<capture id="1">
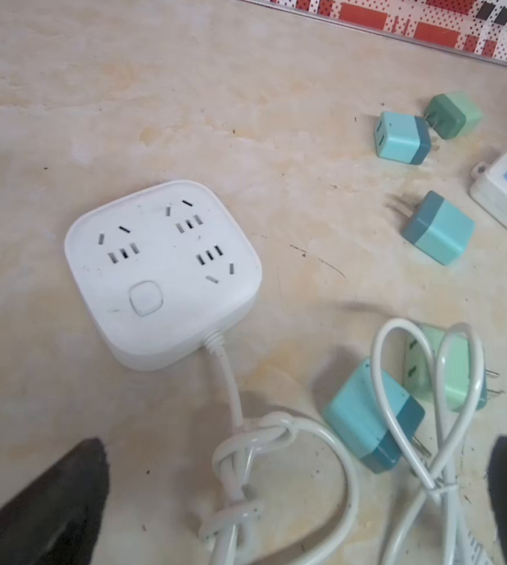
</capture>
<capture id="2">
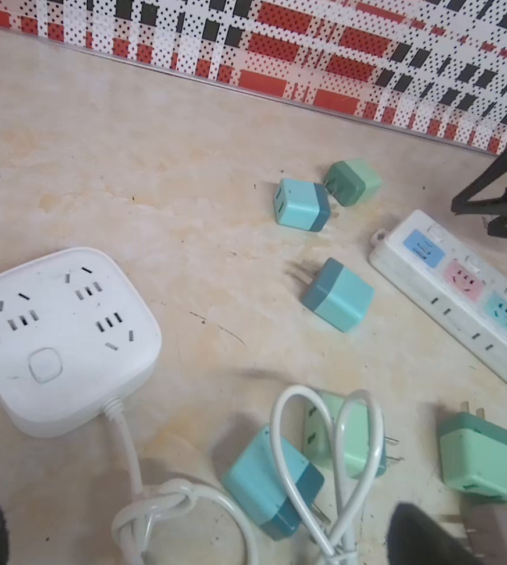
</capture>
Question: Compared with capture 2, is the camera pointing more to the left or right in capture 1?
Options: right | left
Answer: left

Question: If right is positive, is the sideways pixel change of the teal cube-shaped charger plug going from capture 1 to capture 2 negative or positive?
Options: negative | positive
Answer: negative

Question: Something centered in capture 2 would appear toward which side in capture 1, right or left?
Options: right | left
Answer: right

